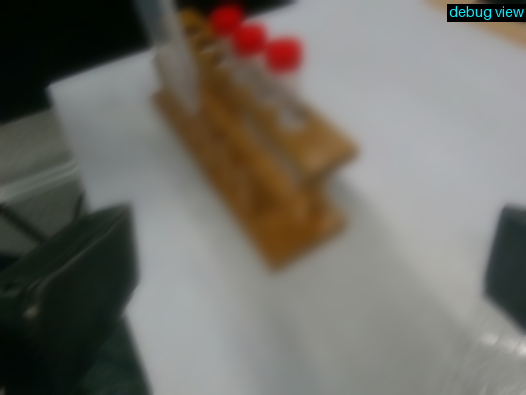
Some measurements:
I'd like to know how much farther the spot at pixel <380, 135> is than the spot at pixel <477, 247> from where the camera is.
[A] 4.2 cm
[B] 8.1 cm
B

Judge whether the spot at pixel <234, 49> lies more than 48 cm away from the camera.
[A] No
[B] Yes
A

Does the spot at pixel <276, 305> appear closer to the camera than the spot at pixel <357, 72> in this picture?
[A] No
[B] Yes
B

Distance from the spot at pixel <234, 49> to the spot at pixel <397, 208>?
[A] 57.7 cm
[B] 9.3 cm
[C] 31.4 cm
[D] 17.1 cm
D

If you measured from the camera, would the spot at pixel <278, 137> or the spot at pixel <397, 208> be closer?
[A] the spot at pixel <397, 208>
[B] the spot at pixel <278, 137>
B

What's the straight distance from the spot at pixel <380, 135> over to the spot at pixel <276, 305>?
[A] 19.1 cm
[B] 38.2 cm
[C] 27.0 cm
A

